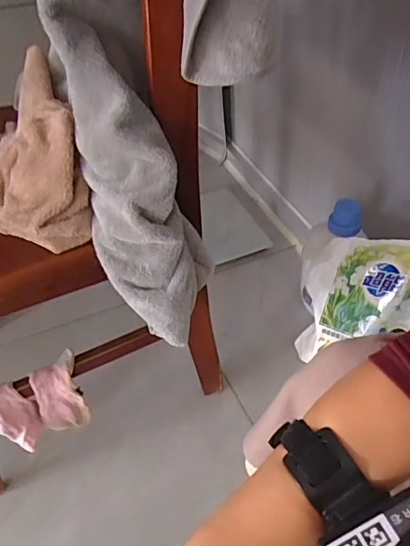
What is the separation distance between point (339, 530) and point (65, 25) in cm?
46.0

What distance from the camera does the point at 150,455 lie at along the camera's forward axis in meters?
0.811

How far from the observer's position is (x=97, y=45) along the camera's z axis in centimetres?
48.2

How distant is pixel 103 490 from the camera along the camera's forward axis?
0.763 metres

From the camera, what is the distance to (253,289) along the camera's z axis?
42.78 inches

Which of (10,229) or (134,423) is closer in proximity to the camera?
(10,229)

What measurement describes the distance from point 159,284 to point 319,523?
32.8 cm

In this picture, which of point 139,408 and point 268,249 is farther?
point 268,249

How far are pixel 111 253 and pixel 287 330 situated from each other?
0.546m

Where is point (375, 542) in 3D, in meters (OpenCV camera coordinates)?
(0.093, 0.148, 0.236)

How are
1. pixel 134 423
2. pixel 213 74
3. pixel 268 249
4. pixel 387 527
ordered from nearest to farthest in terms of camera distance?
1. pixel 387 527
2. pixel 213 74
3. pixel 134 423
4. pixel 268 249

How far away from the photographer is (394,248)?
76.3 centimetres

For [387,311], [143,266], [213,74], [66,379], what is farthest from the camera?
[387,311]

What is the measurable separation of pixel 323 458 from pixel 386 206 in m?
0.656

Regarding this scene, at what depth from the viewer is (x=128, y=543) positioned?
0.709m

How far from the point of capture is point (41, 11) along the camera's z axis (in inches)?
18.37

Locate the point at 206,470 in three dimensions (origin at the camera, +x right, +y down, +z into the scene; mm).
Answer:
(3, 337, 780)

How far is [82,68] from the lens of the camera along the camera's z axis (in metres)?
0.476

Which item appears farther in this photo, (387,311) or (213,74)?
(387,311)

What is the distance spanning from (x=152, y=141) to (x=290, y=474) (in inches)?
13.73

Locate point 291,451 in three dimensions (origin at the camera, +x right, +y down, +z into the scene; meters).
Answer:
(0.054, 0.112, 0.283)

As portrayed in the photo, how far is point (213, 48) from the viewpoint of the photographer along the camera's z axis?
449 millimetres

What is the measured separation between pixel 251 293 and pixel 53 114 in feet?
1.980
